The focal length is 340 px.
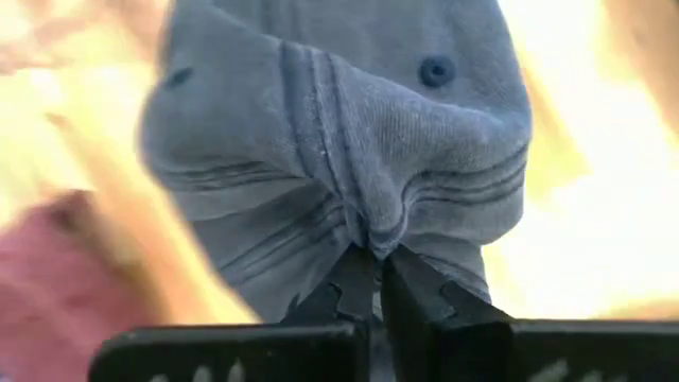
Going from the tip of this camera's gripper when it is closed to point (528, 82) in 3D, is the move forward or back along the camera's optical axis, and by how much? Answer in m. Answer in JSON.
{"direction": "forward", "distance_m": 0.078}

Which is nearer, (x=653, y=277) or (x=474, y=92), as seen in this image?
(x=474, y=92)

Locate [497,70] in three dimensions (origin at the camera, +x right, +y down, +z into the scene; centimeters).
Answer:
(5.1, -4.1, 11.5)

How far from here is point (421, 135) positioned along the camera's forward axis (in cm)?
9.4

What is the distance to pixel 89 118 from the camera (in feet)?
0.933

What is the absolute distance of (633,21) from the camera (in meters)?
0.164

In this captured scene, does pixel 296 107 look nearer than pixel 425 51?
Yes

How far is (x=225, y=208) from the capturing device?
12.3cm

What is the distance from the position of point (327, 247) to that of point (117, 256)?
298mm

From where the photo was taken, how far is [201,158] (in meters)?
0.114

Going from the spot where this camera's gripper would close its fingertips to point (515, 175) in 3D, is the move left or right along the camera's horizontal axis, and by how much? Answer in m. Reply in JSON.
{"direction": "right", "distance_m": 0.043}

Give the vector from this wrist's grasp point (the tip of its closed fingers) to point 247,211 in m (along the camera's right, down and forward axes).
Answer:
(-0.045, -0.012, 0.014)

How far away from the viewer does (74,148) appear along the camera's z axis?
0.300 meters

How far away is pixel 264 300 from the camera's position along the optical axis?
132 mm

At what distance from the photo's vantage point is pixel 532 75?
186 millimetres

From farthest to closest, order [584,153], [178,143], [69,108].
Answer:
[69,108] > [584,153] > [178,143]

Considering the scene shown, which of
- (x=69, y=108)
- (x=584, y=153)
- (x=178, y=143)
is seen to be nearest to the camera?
(x=178, y=143)

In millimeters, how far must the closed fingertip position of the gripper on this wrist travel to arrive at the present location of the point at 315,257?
25

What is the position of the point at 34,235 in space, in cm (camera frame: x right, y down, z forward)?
(-24.0, 3.3, 26.2)

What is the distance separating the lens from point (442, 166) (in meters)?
0.100

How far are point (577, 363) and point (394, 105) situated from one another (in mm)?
73

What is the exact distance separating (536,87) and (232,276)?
182 millimetres

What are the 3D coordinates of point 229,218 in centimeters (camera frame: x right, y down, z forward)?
(-4.2, 0.9, 12.5)

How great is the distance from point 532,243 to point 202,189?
0.636ft

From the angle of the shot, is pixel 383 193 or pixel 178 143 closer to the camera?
pixel 383 193

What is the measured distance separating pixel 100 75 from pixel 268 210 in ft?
0.800

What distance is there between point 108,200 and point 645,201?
39.8 centimetres
